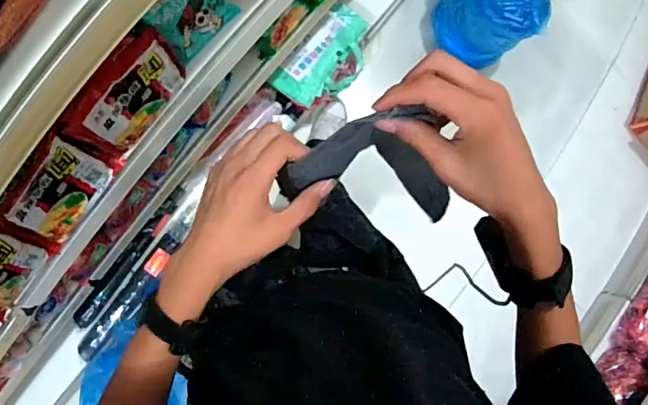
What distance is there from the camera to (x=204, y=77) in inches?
25.77

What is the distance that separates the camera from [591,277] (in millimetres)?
1498

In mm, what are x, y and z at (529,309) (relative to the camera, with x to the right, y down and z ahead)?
(167, 86, 363)

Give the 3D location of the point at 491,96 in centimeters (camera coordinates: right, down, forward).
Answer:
(11.2, -6.7, 30.4)

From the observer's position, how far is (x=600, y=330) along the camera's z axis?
1228 millimetres

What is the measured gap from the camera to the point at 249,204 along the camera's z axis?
1.231ft

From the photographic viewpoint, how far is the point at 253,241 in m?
0.382

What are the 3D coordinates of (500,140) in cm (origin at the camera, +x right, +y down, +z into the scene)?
(11.7, -3.9, 30.5)

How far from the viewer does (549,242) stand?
1.106 ft

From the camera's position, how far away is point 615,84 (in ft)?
4.442

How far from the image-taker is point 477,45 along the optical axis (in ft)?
3.827

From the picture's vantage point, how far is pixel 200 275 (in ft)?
1.235
